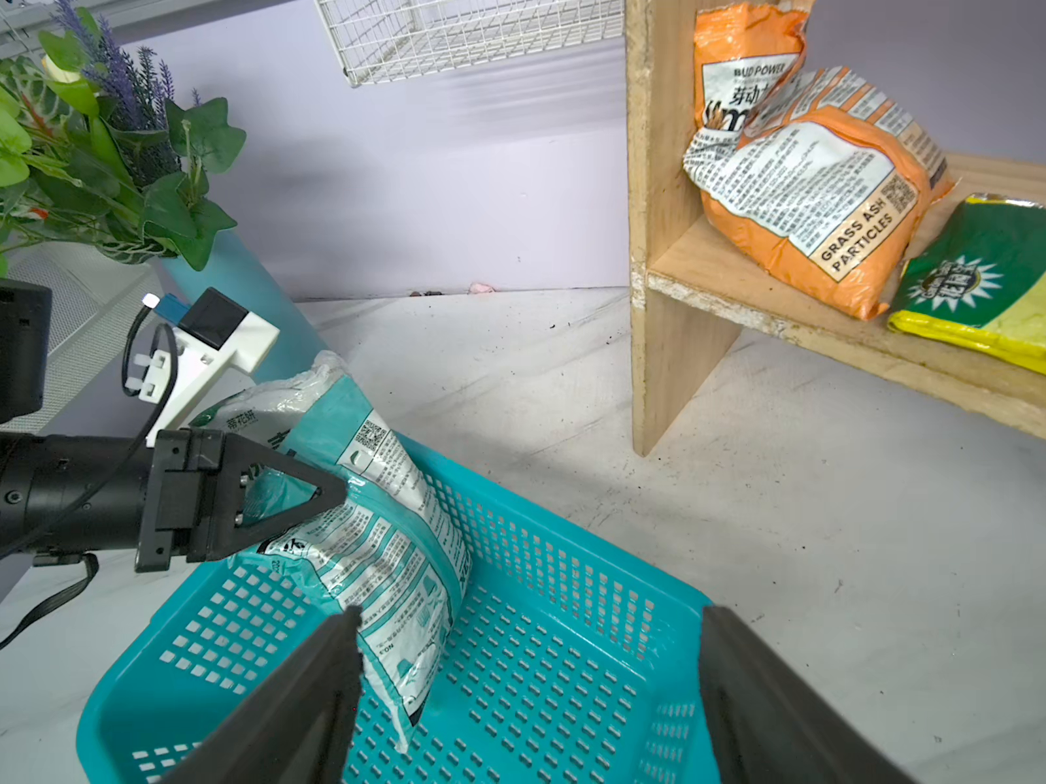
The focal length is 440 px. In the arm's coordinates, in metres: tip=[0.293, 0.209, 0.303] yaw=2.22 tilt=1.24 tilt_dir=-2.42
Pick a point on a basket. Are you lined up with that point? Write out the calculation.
Basket: at (563, 692)
Where the gripper would land if lowered straight down: (619, 778)
Error right in the picture ≈ -0.035 m
Error up in the picture ≈ 0.047 m
Picture right, in the arm's axes = (cos(yaw), sin(yaw)) = (cos(2.22), sin(2.22)) = (-0.605, 0.797)
Picture up, in the arm's axes = (-sin(yaw), cos(yaw)) = (-0.797, -0.605)
Move = error right · picture right + error up · picture up = -0.035 · (-0.605, 0.797) + 0.047 · (-0.797, -0.605) = (-0.016, -0.056) m
Goal = tip + move = (0.293, 0.209) + (-0.016, -0.056) = (0.277, 0.153) m
Distance to move = √((-0.016)² + (-0.056)²) = 0.058 m
Lined up (within 0.02 m)? 0.058 ≥ 0.02, so no
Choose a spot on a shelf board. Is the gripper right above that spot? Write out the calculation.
Shelf board: at (703, 273)
Where the gripper would land if lowered straight down: (619, 778)
Error right in the picture ≈ 0.096 m
Error up in the picture ≈ 0.206 m
Picture right, in the arm's axes = (cos(yaw), sin(yaw)) = (cos(2.22), sin(2.22)) = (-0.605, 0.797)
Picture up, in the arm's axes = (-sin(yaw), cos(yaw)) = (-0.797, -0.605)
Move = error right · picture right + error up · picture up = 0.096 · (-0.605, 0.797) + 0.206 · (-0.797, -0.605) = (-0.222, -0.048) m
Goal = tip + move = (0.293, 0.209) + (-0.222, -0.048) = (0.071, 0.161) m
Distance to move = √((-0.222)² + (-0.048)²) = 0.227 m
Lined up (within 0.02 m)? 0.227 ≥ 0.02, so no
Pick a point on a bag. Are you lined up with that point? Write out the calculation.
Bag: at (380, 553)
Where the gripper would land if lowered straight down: (619, 778)
Error right in the picture ≈ -0.130 m
Error up in the picture ≈ 0.096 m
Picture right, in the arm's axes = (cos(yaw), sin(yaw)) = (cos(2.22), sin(2.22)) = (-0.605, 0.797)
Picture up, in the arm's axes = (-sin(yaw), cos(yaw)) = (-0.797, -0.605)
Move = error right · picture right + error up · picture up = -0.130 · (-0.605, 0.797) + 0.096 · (-0.797, -0.605) = (0.002, -0.162) m
Goal = tip + move = (0.293, 0.209) + (0.002, -0.162) = (0.295, 0.047) m
Distance to move = √(0.002² + (-0.162)²) = 0.162 m
Lined up (within 0.02 m)? 0.162 ≥ 0.02, so no
